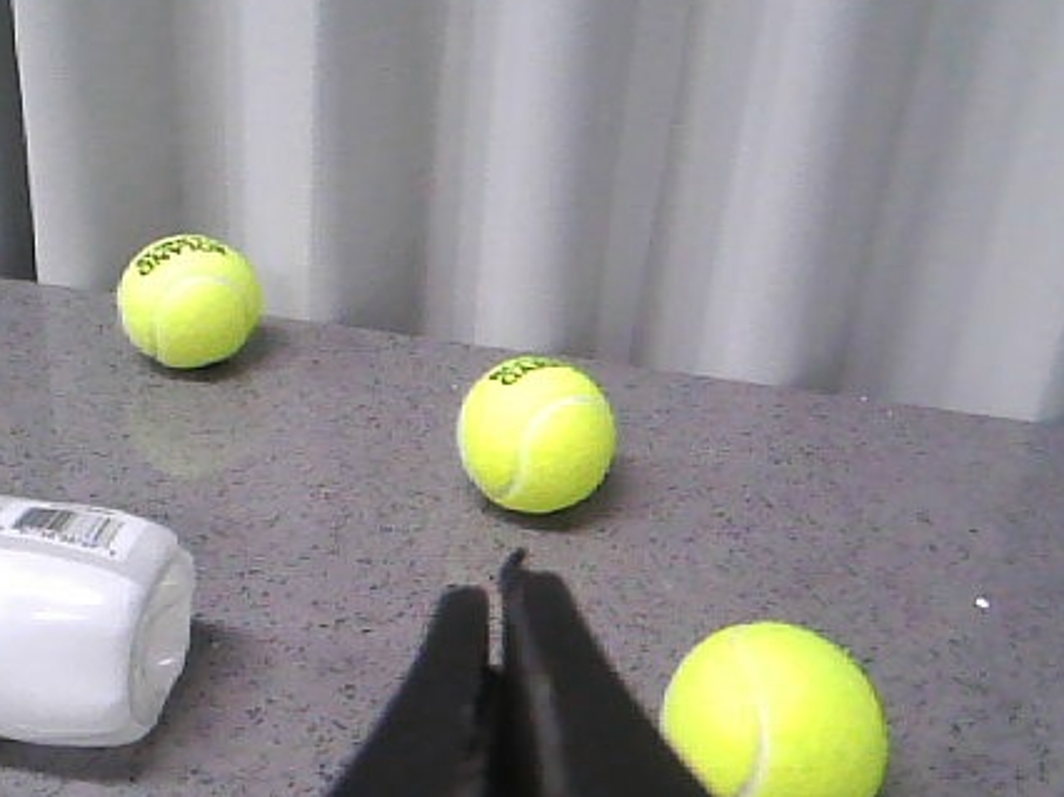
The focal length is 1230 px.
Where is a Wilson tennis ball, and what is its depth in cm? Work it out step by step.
Location: (186, 291)
Opposite edges: (125, 270), (250, 332)
Apparent span = √((250 − 125)² + (332 − 270)²) = 140 px
True span ≈ 6.7 cm
Distance from the camera = focal length × true span / apparent span = 1230 × 6.7 / 140 = 58.9 cm
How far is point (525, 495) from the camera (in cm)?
50.9
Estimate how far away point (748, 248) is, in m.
0.651
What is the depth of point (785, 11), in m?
0.598
